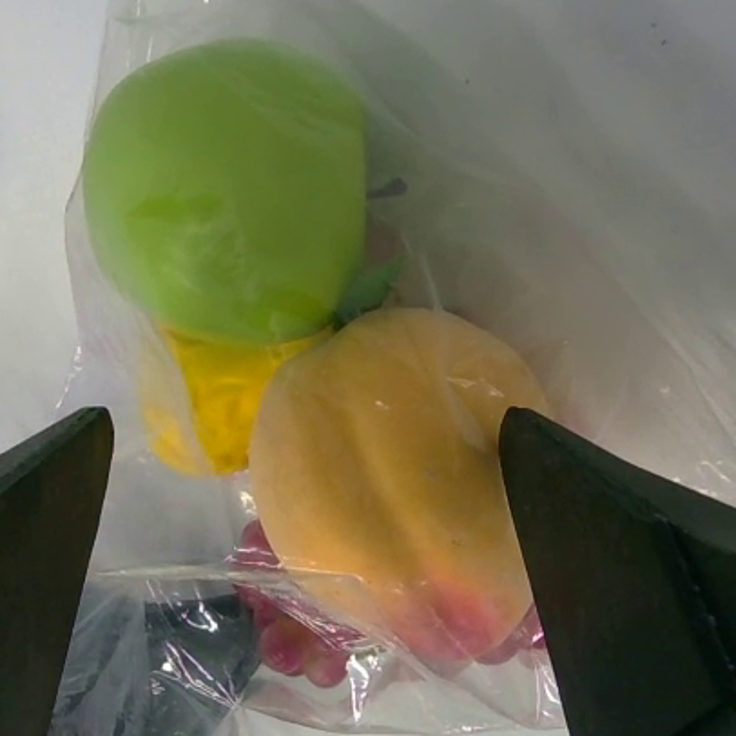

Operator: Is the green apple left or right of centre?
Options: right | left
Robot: left
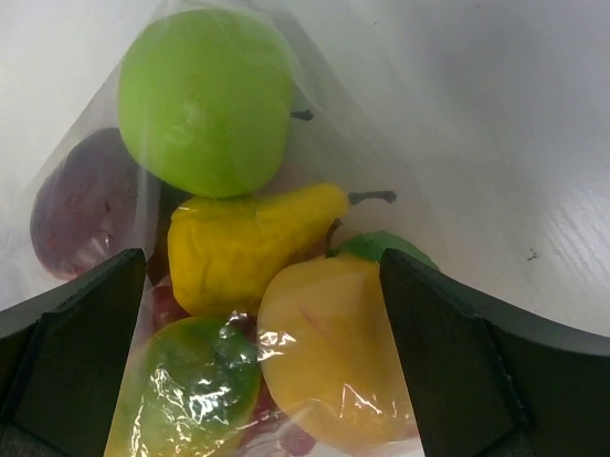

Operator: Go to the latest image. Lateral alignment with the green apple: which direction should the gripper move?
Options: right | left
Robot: left
